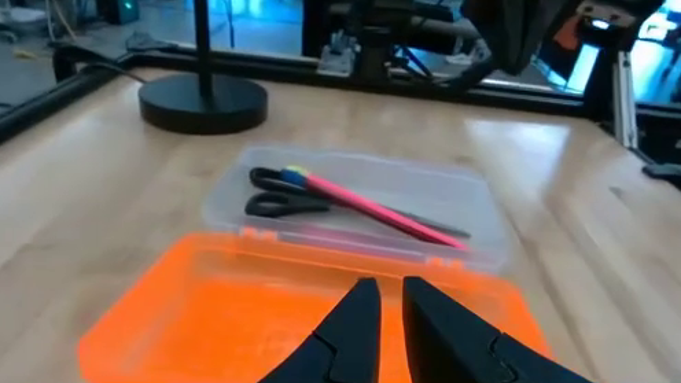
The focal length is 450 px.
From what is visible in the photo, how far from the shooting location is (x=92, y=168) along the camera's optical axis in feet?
1.385

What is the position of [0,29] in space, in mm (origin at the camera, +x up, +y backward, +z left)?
(1397, -3922, 2939)

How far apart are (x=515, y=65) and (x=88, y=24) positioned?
4.994 m

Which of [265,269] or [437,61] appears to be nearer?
[265,269]

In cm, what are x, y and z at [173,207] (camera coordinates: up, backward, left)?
(-1.4, -37.9, 14.1)

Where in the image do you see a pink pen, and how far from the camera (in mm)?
(376, 209), 374 mm

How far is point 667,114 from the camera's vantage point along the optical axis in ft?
2.389

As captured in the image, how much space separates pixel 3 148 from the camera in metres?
0.436

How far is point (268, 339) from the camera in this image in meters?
0.259

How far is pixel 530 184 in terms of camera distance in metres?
0.485

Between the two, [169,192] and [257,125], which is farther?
[257,125]

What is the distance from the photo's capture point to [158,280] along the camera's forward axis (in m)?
0.257

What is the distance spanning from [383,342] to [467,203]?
187 mm

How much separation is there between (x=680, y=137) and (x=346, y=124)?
578 mm

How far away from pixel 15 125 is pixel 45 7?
4364 mm

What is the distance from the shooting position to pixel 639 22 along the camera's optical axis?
0.329 m

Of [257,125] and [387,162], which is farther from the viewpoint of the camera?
[257,125]

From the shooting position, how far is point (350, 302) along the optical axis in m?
0.088
